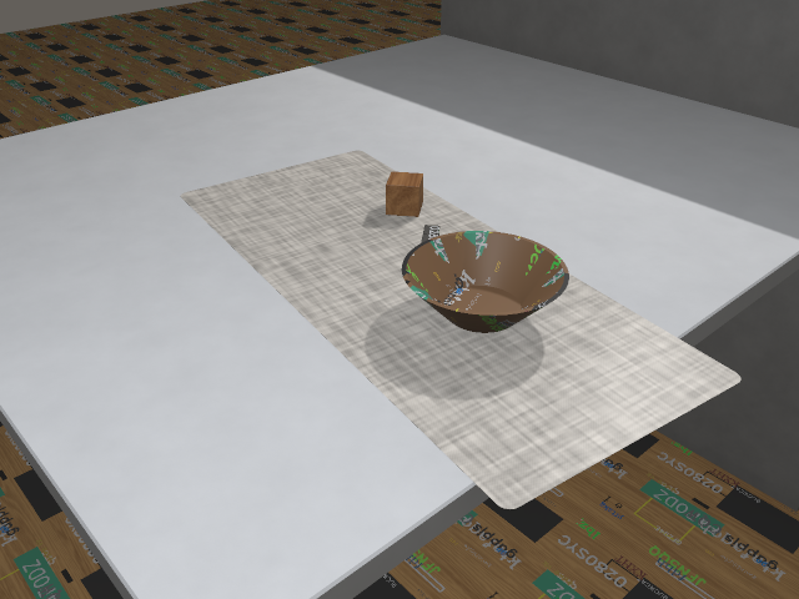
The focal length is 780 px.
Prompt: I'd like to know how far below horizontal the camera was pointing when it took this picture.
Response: 33°.

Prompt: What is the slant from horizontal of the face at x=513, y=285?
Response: 48°.

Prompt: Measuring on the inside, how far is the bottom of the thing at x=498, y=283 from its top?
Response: 42 mm.

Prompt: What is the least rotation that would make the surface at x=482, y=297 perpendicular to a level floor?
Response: 90°.

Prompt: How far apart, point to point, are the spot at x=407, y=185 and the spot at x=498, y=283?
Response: 205 mm.

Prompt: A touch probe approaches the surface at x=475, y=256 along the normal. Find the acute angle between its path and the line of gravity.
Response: 48°.

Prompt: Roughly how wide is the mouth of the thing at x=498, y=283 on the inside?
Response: 152 mm.

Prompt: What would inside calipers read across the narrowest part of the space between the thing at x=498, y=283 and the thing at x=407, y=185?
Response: 140 mm.

